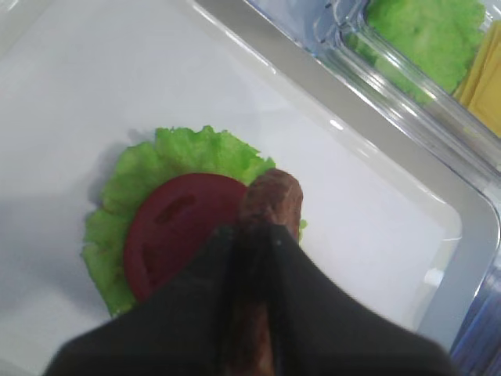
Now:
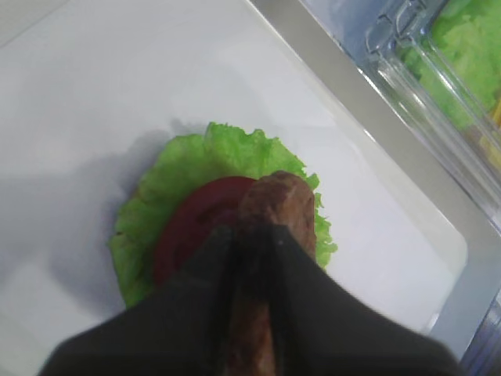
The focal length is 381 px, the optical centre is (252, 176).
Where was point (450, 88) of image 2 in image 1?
[400, 68]
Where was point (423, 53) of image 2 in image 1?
[365, 38]
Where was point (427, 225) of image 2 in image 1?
[414, 201]
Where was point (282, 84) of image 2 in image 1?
[248, 83]
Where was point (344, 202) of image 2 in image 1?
[323, 187]
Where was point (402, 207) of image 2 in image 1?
[385, 186]
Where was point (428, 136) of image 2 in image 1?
[396, 114]
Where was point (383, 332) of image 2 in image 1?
on the gripper
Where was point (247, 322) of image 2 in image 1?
moved
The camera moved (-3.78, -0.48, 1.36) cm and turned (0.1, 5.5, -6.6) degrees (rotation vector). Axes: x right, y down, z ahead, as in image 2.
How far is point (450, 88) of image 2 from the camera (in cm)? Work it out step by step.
Match in image 1: (400, 68)
Lens distortion: small
Without the rotation = (400, 68) rotated by (-0.1, -5.5, 6.6) degrees = (370, 87)
Parallax in x = 370 − 450 = -80 px
Pixels from centre = 370 − 252 = 118 px
Depth = (focal length × move right − pixels from centre × move ahead) ÷ parallax = (381 × (-3.78) − 118 × 1.36) ÷ (-80) = (-1440.18 − 160.48) ÷ (-80) = -1600.66 ÷ (-80) = 20.0 cm
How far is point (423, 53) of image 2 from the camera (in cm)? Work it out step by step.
Match in image 1: (365, 38)
Lens distortion: small
Without the rotation = (365, 38) rotated by (-0.1, -5.5, 6.6) degrees = (341, 54)
Parallax in x = 341 − 423 = -82 px
Pixels from centre = 341 − 252 = 89 px
Depth = (focal length × move right − pixels from centre × move ahead) ÷ parallax = (381 × (-3.78) − 89 × 1.36) ÷ (-82) = (-1440.18 − 121.04) ÷ (-82) = -1561.22 ÷ (-82) = 19.0 cm
